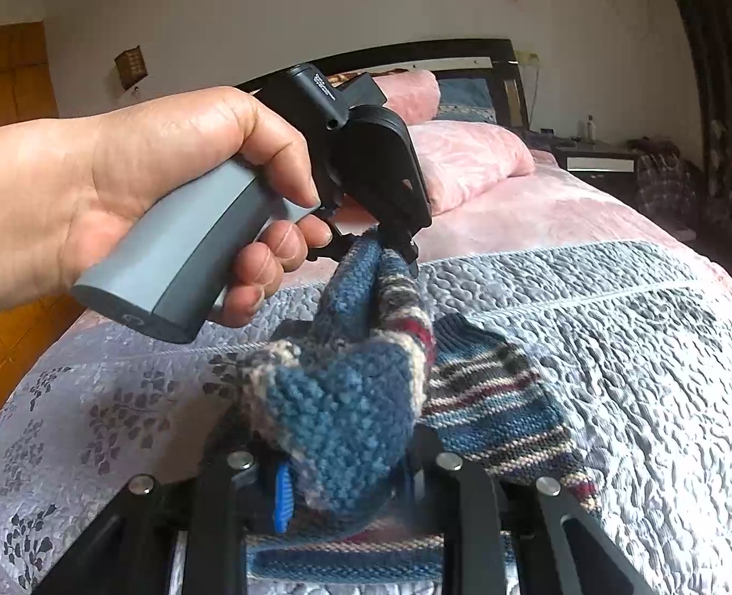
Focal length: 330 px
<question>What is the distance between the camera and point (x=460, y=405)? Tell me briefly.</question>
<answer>Approximately 24.5cm.</answer>
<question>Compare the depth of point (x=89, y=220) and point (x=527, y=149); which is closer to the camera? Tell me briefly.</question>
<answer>point (x=89, y=220)</answer>
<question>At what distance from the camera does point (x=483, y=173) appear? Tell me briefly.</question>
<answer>About 69.7cm from the camera.</answer>
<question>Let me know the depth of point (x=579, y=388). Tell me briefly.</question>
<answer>It's roughly 25.8cm from the lens.</answer>
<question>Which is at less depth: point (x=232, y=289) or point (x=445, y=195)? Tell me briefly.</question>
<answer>Pretty sure it's point (x=232, y=289).</answer>
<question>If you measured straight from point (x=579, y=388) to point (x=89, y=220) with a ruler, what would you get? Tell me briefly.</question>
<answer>About 36.1cm, straight-line.</answer>
